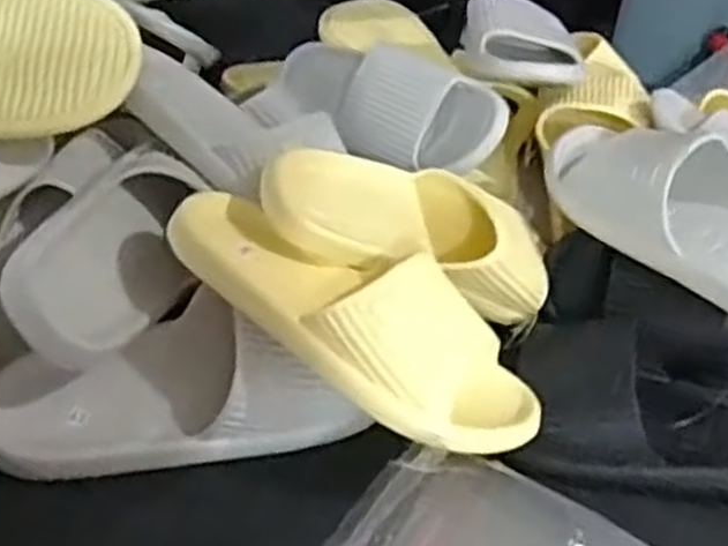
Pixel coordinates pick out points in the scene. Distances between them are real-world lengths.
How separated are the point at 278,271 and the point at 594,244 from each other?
0.797 ft

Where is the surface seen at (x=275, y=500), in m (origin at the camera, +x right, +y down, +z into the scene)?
(-0.056, 0.144, 0.564)

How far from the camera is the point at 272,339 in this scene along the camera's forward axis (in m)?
0.554

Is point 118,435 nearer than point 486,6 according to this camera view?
Yes

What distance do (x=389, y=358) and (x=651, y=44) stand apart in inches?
50.93

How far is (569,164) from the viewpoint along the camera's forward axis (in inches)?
26.54

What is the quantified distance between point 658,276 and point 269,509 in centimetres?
31.5

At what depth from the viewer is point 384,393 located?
0.513m

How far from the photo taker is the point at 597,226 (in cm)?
63.8

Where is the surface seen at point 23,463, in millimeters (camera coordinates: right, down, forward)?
(-203, 114, 539)

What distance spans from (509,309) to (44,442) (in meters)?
0.333

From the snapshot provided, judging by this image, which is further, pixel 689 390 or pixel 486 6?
pixel 486 6

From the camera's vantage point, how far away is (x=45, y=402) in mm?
566

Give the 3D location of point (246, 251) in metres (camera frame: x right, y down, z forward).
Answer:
(-0.077, -0.015, 0.580)

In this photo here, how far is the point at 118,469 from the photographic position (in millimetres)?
558

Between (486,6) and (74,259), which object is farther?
(486,6)

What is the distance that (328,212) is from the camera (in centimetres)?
58.8

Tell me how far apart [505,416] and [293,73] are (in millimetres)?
438

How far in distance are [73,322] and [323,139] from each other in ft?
0.744

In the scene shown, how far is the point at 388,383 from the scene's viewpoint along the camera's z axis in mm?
511

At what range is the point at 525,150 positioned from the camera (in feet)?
2.689
